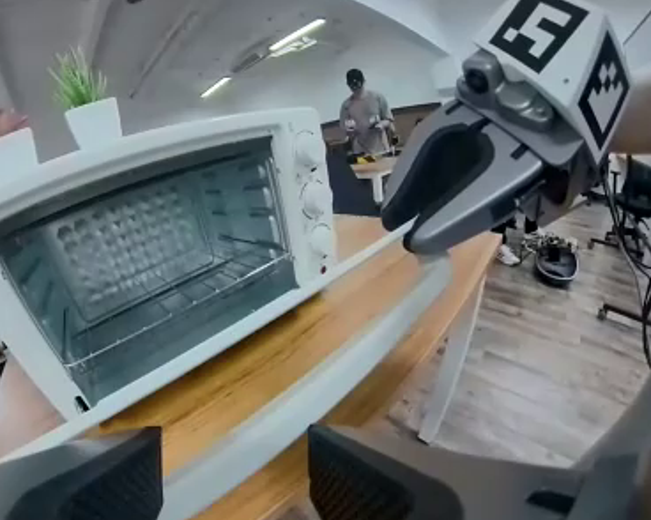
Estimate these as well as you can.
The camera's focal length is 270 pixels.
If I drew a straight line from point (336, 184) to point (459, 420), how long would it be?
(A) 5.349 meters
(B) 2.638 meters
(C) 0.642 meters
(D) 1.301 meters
D
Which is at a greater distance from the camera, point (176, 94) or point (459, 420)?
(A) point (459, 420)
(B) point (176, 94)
B
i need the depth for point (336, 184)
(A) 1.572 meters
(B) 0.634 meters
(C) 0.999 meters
A
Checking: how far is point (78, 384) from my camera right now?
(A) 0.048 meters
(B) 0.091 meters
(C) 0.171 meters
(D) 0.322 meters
C
